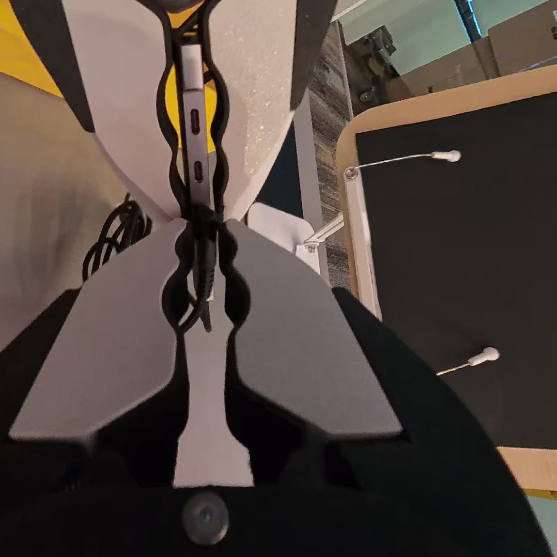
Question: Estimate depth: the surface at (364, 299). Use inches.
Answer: Maybe 14.4 in.

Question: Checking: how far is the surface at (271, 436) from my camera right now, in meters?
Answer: Roughly 0.073 m.

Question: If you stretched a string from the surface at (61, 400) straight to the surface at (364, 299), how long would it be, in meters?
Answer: About 0.319 m.

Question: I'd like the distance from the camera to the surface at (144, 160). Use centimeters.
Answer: Roughly 12.1 cm.

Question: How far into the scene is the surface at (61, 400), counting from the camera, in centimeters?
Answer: 6.6 cm.

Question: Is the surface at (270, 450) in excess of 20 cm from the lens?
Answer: no

